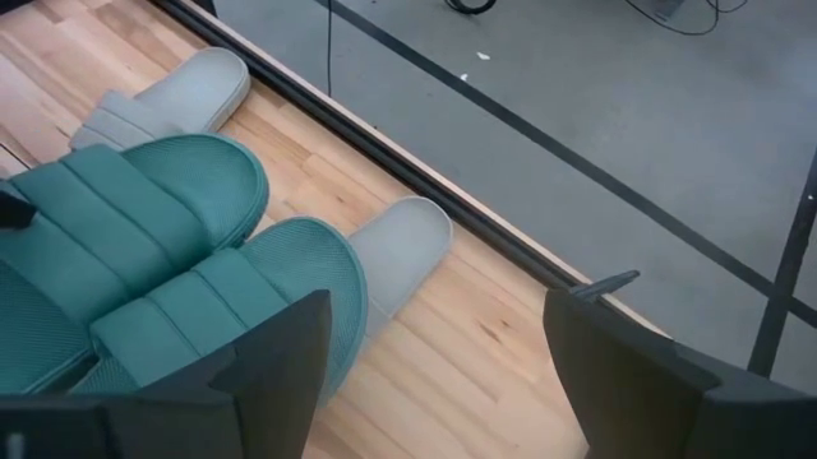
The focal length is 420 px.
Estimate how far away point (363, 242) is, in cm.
42.3
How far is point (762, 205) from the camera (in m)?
1.696
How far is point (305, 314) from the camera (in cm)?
8.8
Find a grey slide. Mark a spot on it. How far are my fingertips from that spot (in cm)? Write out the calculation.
Where the fingertips would meet: pixel (446, 302), depth ≈ 10.9 cm
Grey slide: pixel (185, 106), depth ≈ 46.8 cm
Ahead = object depth − fingertip depth = 46.8 − 10.9 = 35.9 cm
Right of the fingertips ≈ -26.1 cm
Down from the fingertips ≈ -16.2 cm
Total distance = √(ahead² + right² + down²) = √(35.9² + (-26.1)² + (-16.2)²) = 47.2 cm
